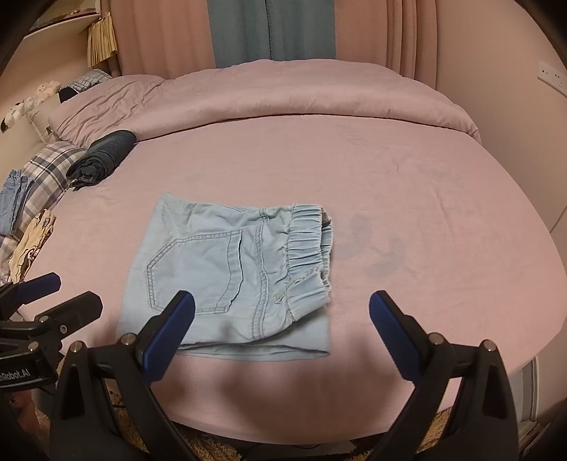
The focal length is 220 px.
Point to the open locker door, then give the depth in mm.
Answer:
not in this picture
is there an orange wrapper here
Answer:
no
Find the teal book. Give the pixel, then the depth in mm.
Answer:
not in this picture
